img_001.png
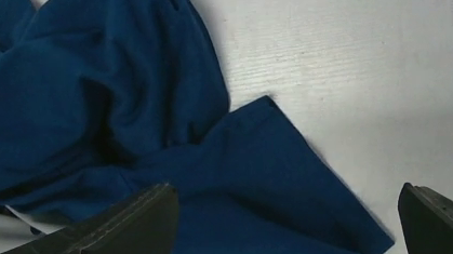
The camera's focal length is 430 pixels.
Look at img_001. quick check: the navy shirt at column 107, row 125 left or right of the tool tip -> left
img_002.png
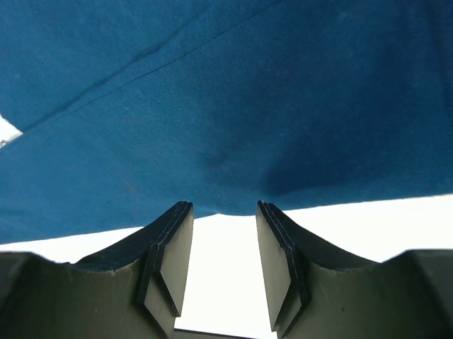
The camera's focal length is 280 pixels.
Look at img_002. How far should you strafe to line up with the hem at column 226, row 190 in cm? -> 0.4 cm right
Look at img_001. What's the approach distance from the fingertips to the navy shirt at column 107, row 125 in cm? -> 13.0 cm
